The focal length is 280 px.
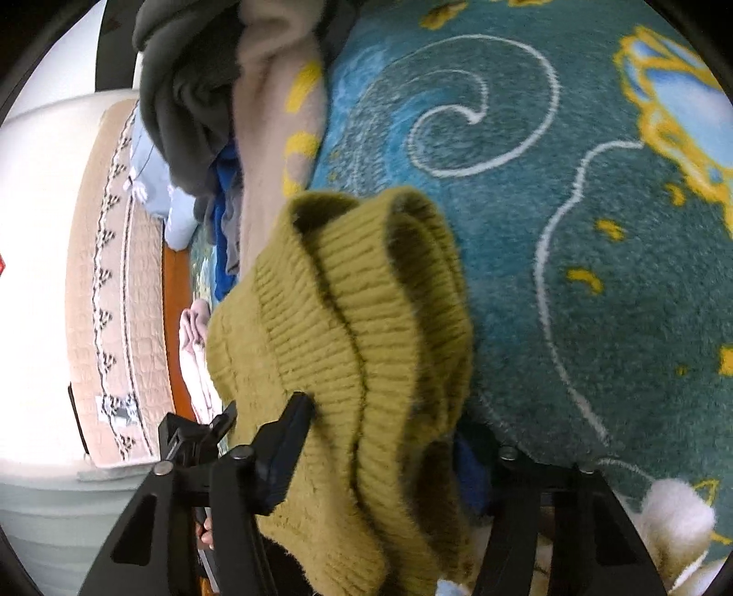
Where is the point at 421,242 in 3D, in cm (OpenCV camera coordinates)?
(1.8, -2.5, 9.0)

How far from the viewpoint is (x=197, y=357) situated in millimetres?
537

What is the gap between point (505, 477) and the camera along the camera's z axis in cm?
6.3

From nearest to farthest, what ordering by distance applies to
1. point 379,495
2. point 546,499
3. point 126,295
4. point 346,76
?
point 546,499 < point 379,495 < point 346,76 < point 126,295

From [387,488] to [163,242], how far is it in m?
1.136

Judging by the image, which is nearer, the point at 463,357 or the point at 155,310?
the point at 463,357

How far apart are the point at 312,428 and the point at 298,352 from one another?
0.032 meters

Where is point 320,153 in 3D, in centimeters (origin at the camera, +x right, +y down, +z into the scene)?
(-3.3, -11.4, 17.2)

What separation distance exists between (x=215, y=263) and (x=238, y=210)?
0.298 m

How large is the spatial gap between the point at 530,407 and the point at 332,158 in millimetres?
174

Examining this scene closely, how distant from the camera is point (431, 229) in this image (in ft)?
0.308

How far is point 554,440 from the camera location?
71mm

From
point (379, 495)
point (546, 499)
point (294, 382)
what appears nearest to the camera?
point (546, 499)

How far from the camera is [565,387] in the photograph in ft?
0.227

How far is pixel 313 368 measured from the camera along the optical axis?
0.107m

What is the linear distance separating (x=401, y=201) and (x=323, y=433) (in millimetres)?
90

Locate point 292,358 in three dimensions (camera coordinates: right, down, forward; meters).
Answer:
(-0.033, 0.018, 0.118)

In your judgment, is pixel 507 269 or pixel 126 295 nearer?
pixel 507 269

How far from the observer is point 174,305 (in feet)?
2.901

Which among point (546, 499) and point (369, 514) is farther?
point (369, 514)

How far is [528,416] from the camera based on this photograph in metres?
0.079

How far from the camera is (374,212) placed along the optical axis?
86 mm
